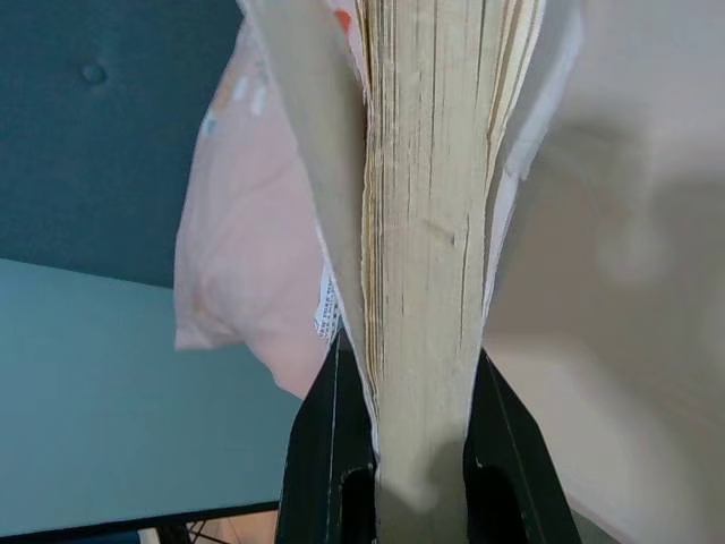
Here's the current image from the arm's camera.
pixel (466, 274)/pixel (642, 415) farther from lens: pixel (642, 415)
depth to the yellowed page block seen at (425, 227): 72 millimetres
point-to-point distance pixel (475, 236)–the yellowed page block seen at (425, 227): 8 millimetres
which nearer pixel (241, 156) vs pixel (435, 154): pixel (435, 154)
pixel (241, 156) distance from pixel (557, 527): 397 millimetres
